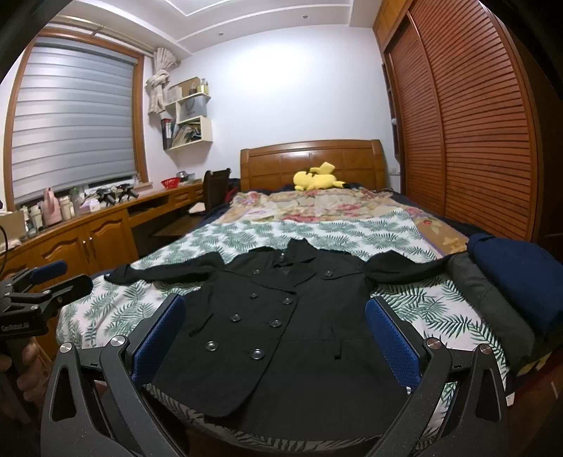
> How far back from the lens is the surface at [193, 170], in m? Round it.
2.41 meters
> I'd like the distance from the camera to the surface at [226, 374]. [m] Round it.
0.28 meters
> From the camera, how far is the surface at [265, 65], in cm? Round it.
188 centimeters
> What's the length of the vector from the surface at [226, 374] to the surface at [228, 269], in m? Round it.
0.40 meters
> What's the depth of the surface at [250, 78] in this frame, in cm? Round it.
195 centimeters
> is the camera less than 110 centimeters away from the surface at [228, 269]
yes
